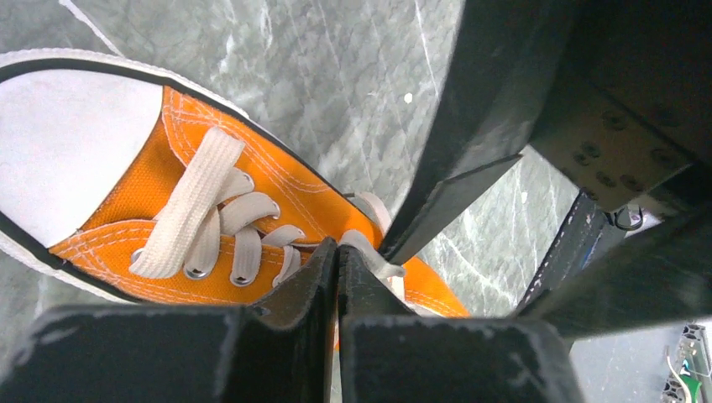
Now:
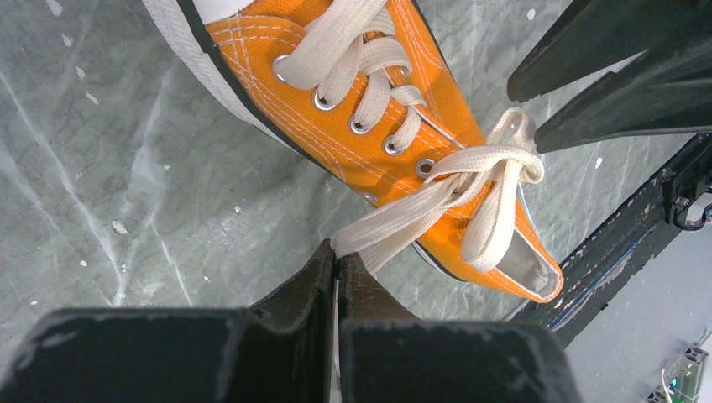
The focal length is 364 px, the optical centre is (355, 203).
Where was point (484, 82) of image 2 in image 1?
[382, 170]
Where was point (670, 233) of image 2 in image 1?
[618, 235]
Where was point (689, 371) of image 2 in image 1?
[694, 350]
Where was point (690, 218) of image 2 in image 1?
[631, 218]
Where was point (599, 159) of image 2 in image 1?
[524, 194]
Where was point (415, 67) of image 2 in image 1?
[289, 203]
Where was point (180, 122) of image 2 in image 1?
hidden
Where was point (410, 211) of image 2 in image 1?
hidden
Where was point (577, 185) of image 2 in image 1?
[510, 224]
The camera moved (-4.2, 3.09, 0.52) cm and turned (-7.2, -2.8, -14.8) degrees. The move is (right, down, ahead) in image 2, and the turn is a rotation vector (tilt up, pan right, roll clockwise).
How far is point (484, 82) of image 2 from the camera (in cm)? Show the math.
In image 1: (382, 170)
Lens distortion: small
Without the rotation = (382, 170) rotated by (7.2, 2.8, 14.8) degrees = (414, 134)
Parallax in x = 414 - 484 = -70 px
Pixels from centre = 414 - 355 = 59 px
Depth = (focal length * move right - pixels from centre * move ahead) / parallax = (364 * (-4.2) - 59 * 0.52) / (-70) = (-1528.8 - 30.68) / (-70) = -1559.48 / (-70) = 22.3 cm
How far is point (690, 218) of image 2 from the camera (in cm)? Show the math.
In image 1: (631, 218)
Lens distortion: small
Without the rotation = (631, 218) rotated by (7.2, 2.8, 14.8) degrees = (649, 247)
Parallax in x = 649 - 690 = -41 px
Pixels from centre = 649 - 355 = 294 px
Depth = (focal length * move right - pixels from centre * move ahead) / parallax = (364 * (-4.2) - 294 * 0.52) / (-41) = (-1528.8 - 152.88) / (-41) = -1681.68 / (-41) = 41.0 cm
